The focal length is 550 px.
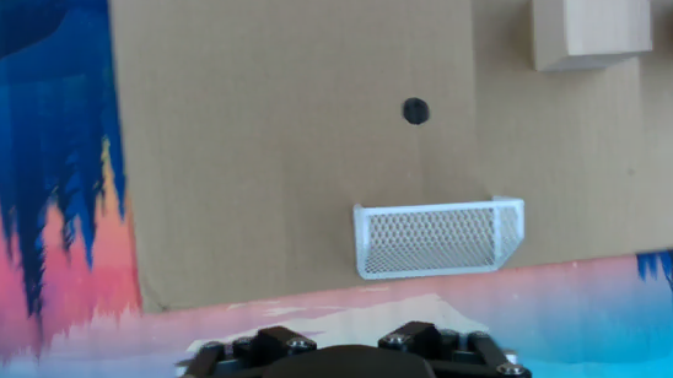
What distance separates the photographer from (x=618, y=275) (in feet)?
1.468

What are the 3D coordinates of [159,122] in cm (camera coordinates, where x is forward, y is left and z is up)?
(43.7, 13.8, 5.2)

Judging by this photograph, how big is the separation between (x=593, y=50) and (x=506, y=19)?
0.084m

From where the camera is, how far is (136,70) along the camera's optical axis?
1.433 ft

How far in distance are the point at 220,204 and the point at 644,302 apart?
35.2 cm

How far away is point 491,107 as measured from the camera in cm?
44.0

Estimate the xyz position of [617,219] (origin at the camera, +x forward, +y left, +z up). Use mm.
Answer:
(443, -226, -24)

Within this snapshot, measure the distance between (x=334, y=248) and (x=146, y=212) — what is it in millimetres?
150

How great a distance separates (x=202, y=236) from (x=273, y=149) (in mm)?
89

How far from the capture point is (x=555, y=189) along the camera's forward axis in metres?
0.442

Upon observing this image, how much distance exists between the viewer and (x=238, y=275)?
17.38 inches

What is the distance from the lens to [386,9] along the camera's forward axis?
17.29 inches

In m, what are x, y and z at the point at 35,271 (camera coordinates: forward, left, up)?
(0.443, 0.236, -0.065)

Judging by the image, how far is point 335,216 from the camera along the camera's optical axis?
441 mm

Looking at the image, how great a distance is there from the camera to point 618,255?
1.460ft

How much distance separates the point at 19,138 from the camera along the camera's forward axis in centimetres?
44.1

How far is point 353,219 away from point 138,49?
0.699 feet

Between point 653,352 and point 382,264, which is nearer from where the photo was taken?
point 382,264

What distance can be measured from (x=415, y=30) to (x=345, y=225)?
6.48 inches
